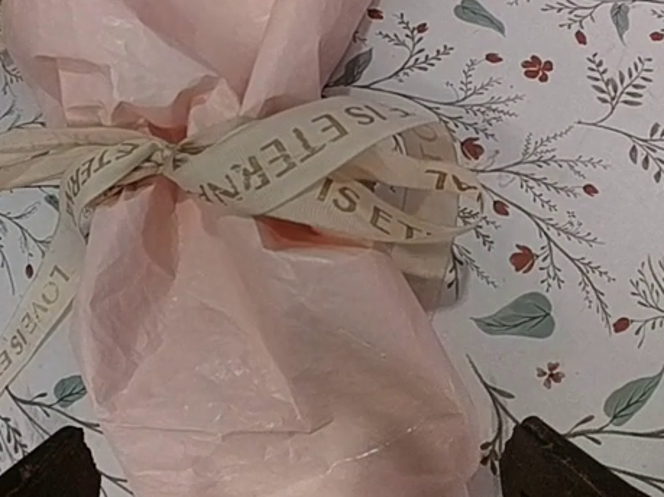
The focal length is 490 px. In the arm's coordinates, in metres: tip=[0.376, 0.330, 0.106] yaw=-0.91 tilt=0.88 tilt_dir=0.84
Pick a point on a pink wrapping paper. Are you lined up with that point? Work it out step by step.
Pink wrapping paper: pixel (279, 399)
Going straight down, the gripper lands at: (340, 439)
Gap right in the picture ≈ -0.020 m
Gap up in the picture ≈ 0.014 m
Picture right, in the arm's axes = (cos(yaw), sin(yaw)) = (cos(-0.91), sin(-0.91)) = (0.614, -0.790)
Picture up, in the arm's axes = (-sin(yaw), cos(yaw)) = (0.790, 0.614)
Move = gap right × picture right + gap up × picture up = -0.020 × (0.614, -0.790) + 0.014 × (0.790, 0.614) = (-0.001, 0.024) m
New position = tip + move = (0.376, 0.330) + (-0.001, 0.024) = (0.375, 0.354) m
Length of the move = √((-0.001)² + 0.024²) = 0.024 m
Lined up (within 0.02 m)? 0.024 ≥ 0.02, so no
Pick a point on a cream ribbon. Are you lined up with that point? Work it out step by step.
Cream ribbon: pixel (305, 165)
Going straight down, the gripper lands at: (340, 439)
Gap right in the picture ≈ 0.000 m
Gap up in the picture ≈ 0.078 m
Picture right, in the arm's axes = (cos(yaw), sin(yaw)) = (cos(-0.91), sin(-0.91)) = (0.614, -0.790)
Picture up, in the arm's axes = (-sin(yaw), cos(yaw)) = (0.790, 0.614)
Move = gap right × picture right + gap up × picture up = 0.000 × (0.614, -0.790) + 0.078 × (0.790, 0.614) = (0.062, 0.048) m
New position = tip + move = (0.376, 0.330) + (0.062, 0.048) = (0.438, 0.378) m
Length of the move = √(0.062² + 0.048²) = 0.078 m
Lined up (within 0.02 m)? 0.078 ≥ 0.02, so no
